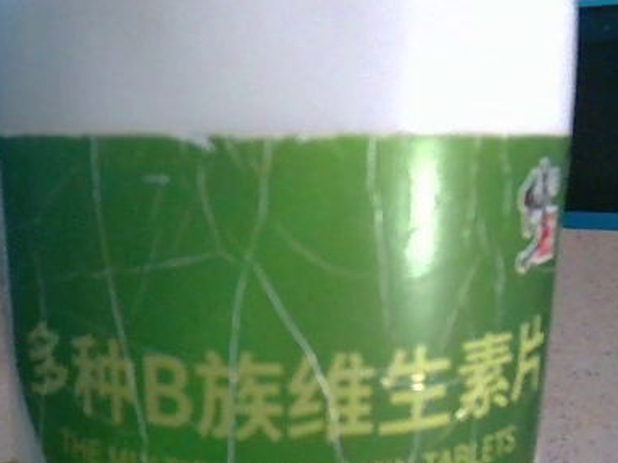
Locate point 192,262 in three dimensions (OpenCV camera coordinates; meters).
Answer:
(-0.009, 0.002, 0.045)

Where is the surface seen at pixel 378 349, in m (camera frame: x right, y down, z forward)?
(0.005, 0.009, 0.047)

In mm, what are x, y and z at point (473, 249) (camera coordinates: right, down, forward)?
(13, 1, 50)

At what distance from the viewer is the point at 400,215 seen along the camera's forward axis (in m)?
0.047

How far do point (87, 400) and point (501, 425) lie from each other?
3.4cm

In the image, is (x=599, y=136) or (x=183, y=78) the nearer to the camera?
(x=183, y=78)

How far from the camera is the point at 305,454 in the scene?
0.047 meters

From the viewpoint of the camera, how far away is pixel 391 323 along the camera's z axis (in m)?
0.047

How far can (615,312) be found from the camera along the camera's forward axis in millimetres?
489

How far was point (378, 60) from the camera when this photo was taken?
0.045m

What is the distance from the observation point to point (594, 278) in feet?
1.769

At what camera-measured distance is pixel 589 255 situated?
57.5cm

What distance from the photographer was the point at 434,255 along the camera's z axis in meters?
0.048

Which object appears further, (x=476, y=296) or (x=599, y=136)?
(x=599, y=136)

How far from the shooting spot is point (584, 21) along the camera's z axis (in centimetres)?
60.5
